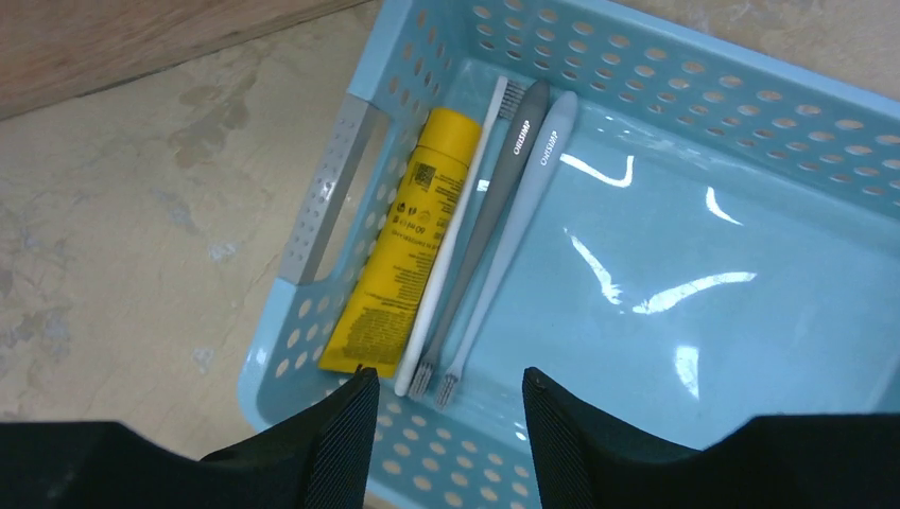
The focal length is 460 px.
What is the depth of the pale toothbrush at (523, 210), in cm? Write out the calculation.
Real span ≈ 18.0 cm
Endpoints: (443, 407), (571, 93)
Span in the image = √((571 - 443)² + (407 - 93)²) = 339 px
Distance = focal length × real span / span in the image = 460 × 18.0 / 339 = 24.4 cm
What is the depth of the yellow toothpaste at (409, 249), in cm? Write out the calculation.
Real span ≈ 3.1 cm
Endpoints: (379, 235), (433, 260)
Span in the image = √((433 - 379)² + (260 - 235)²) = 60 px
Distance = focal length × real span / span in the image = 460 × 3.1 / 60 = 23.8 cm
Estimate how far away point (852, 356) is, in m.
0.231
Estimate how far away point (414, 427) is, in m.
0.238
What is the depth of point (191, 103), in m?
0.283
